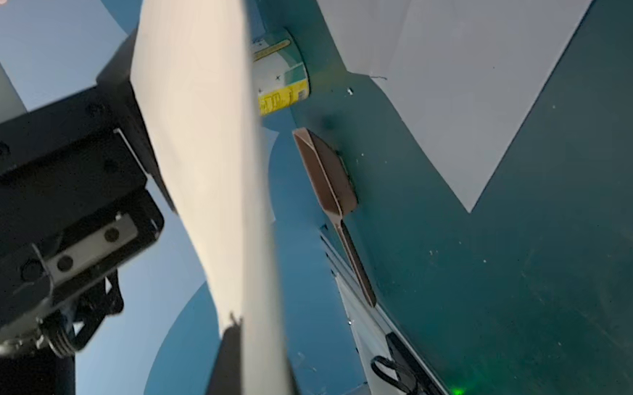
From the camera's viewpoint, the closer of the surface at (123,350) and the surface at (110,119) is the surface at (110,119).
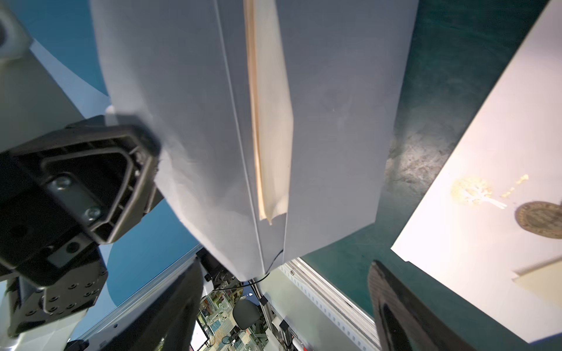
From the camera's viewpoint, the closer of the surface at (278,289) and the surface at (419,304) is the surface at (419,304).
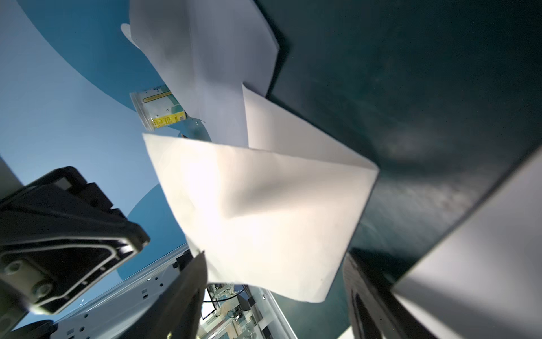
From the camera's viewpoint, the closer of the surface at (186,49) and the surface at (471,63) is the surface at (471,63).
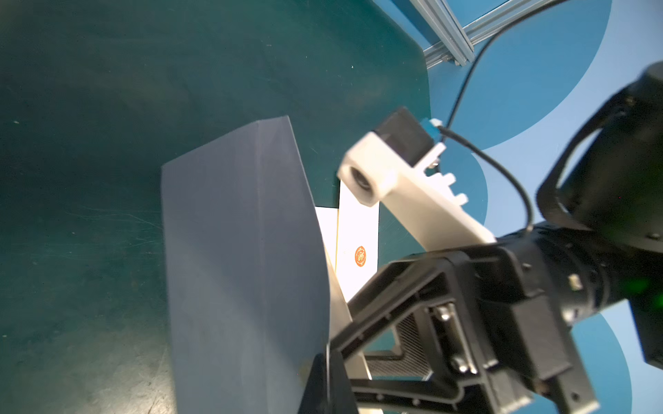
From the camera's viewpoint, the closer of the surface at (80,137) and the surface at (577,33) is the surface at (80,137).
